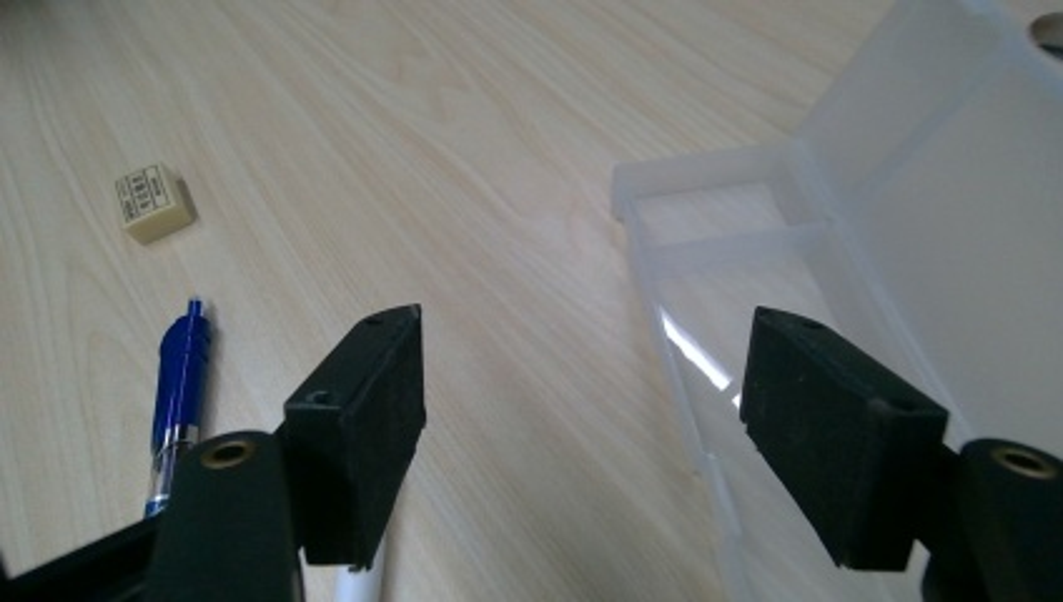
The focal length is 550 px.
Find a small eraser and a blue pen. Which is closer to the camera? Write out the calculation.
Small eraser: at (156, 206), depth ~ 22.5 cm
Blue pen: at (186, 342), depth ~ 19.4 cm
Depths: 19.4 < 22.5
Closer to the camera: blue pen
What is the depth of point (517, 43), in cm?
29.3
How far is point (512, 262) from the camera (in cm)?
21.9
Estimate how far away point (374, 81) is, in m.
0.282
